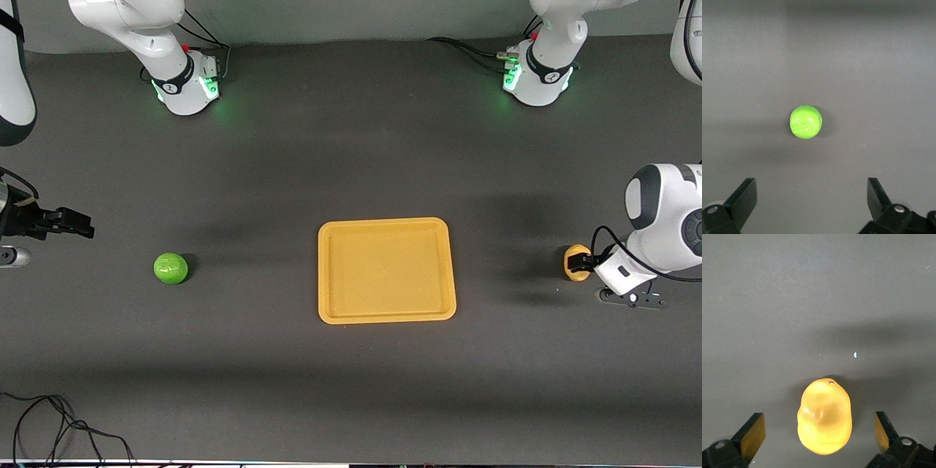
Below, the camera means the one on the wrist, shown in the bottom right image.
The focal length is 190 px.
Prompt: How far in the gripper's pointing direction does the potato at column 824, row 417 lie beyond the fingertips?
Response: 2.8 cm in the pointing direction.

